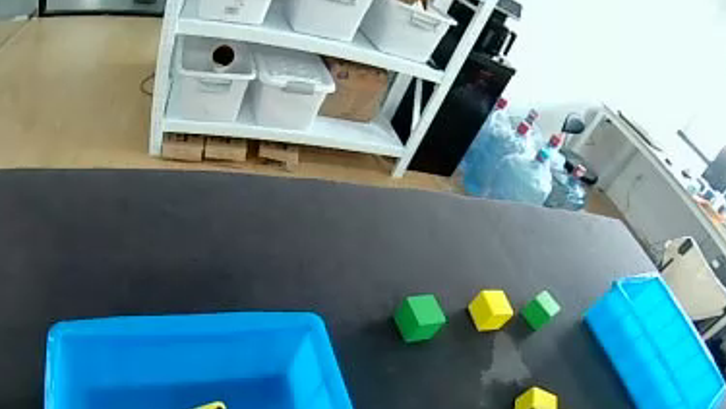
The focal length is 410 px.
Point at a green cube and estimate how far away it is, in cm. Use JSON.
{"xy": [419, 316], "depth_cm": 34.8}
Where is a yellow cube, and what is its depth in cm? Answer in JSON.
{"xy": [492, 311], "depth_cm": 39.0}
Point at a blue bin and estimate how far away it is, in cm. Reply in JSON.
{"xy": [637, 322], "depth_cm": 42.2}
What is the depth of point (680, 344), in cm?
48.9
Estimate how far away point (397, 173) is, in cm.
190.0
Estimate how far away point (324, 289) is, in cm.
36.3
